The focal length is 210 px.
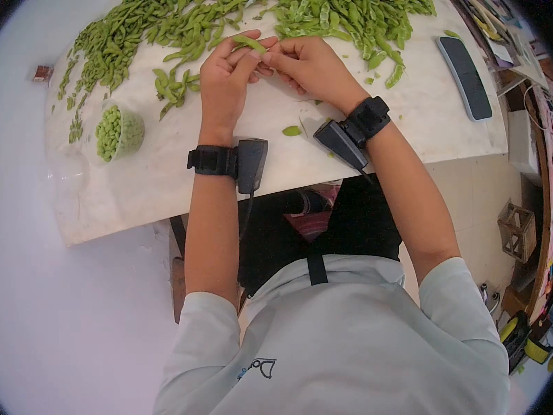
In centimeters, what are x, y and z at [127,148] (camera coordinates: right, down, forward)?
(-24.1, -10.1, 27.7)

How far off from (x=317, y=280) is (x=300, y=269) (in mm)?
50

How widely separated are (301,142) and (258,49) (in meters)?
0.14

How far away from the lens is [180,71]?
27.1 centimetres

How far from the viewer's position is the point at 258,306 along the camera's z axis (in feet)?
1.33

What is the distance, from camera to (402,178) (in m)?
0.22

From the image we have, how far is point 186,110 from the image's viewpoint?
11.40 inches

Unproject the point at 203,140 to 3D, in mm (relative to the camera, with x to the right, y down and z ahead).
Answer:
(-88, -83, 242)

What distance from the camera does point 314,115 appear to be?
26.6cm

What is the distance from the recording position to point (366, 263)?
0.37 metres

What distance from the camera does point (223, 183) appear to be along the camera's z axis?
0.26 m

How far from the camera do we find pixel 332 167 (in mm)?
275

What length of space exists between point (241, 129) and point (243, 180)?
7.7 cm

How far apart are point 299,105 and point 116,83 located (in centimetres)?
36.7

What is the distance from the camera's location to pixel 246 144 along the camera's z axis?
0.25m

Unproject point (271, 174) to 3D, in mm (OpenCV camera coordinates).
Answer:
(-7, -45, 286)
